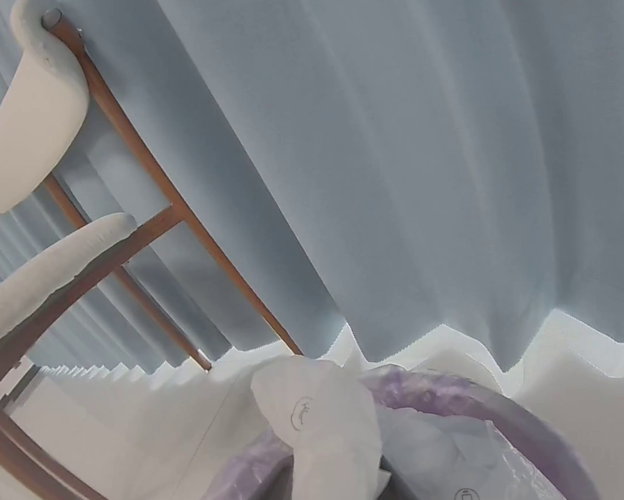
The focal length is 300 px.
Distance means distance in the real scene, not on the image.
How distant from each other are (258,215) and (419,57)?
310 mm

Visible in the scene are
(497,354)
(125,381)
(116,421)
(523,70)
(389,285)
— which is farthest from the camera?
(125,381)

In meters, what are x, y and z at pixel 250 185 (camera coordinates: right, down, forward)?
(-0.090, -0.094, 0.440)

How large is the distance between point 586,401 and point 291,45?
0.545 meters

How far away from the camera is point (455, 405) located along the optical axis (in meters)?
0.143

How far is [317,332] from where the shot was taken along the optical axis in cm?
55.4

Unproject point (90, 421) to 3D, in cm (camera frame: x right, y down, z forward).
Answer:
(-79.8, 56.2, 81.1)

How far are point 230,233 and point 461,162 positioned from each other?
33.2 centimetres

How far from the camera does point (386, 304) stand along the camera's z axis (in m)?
0.433

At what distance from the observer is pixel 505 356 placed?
32.2 centimetres

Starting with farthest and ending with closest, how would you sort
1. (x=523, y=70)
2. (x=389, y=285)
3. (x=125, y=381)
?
(x=125, y=381) → (x=389, y=285) → (x=523, y=70)

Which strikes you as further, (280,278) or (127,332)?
(127,332)

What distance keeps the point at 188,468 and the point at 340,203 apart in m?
0.573

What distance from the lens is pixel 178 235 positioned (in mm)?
557

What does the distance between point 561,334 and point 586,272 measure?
13.1 cm

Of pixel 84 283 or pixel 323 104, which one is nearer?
pixel 323 104

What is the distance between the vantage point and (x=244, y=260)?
471 mm

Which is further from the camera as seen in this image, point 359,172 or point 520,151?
point 359,172

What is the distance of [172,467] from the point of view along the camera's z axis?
501mm

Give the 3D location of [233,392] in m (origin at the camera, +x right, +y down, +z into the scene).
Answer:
(-0.186, 0.320, 0.628)

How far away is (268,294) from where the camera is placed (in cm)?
50.1

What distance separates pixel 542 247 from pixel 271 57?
36.5 cm

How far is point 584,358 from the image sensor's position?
0.308 metres
